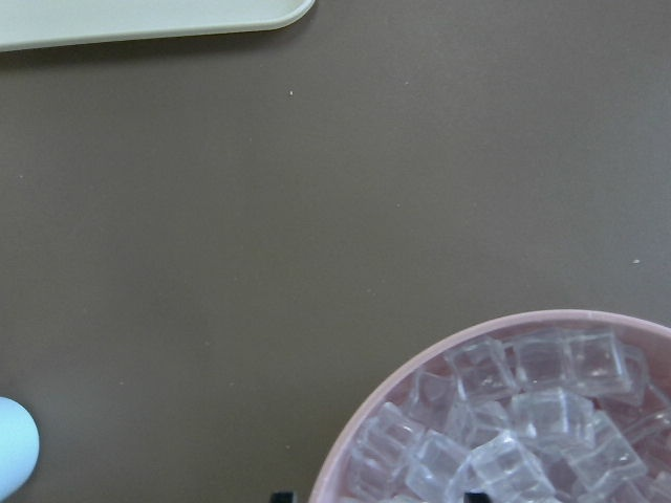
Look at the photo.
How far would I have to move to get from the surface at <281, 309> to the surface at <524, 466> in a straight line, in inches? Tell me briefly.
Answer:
Close to 5.9 inches.
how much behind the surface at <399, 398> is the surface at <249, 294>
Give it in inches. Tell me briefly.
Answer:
Looks like 2.8 inches.
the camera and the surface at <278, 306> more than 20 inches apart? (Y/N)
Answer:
N.
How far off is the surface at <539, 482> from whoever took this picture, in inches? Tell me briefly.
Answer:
7.7 inches, roughly.
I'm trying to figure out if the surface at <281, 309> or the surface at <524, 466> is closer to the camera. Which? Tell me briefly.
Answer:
Looks like the surface at <524, 466>.
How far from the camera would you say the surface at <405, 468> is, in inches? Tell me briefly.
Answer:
The surface at <405, 468> sits about 8.0 inches away.
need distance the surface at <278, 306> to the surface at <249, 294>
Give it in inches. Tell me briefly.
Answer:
It comes to 0.7 inches.
